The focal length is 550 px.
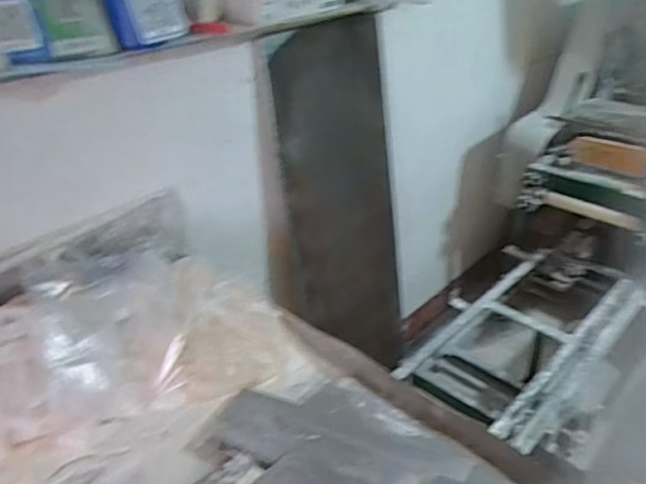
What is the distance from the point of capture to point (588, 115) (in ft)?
5.665

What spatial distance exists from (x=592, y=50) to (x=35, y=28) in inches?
65.88

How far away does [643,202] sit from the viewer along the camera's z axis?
5.064ft

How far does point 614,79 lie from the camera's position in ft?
6.311

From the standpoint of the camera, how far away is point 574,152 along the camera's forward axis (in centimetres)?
171.3

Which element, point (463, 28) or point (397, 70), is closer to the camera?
point (397, 70)

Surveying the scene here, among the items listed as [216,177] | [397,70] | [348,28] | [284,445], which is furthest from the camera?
[397,70]

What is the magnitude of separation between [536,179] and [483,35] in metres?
0.480

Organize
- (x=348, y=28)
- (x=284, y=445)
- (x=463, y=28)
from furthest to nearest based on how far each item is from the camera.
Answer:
(x=463, y=28) → (x=348, y=28) → (x=284, y=445)

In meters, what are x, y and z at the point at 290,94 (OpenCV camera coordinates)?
(-0.066, -0.302, 1.143)

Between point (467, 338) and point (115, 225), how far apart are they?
1410mm

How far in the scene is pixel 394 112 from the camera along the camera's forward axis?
1433 millimetres

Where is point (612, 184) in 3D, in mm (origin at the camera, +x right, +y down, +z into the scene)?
(855, -170, 1610)

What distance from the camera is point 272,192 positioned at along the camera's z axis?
120.5cm

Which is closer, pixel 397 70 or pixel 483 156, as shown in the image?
pixel 397 70

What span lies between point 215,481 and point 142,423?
16.6 cm

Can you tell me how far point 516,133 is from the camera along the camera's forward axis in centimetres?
180.4

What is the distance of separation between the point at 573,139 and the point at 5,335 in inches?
62.75

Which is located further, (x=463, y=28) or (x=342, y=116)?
(x=463, y=28)

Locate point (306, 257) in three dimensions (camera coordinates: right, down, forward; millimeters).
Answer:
(-40, 37, 1335)

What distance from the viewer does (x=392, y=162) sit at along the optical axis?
1.478 meters

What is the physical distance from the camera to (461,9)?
62.53 inches

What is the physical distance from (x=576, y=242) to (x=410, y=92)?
1140mm
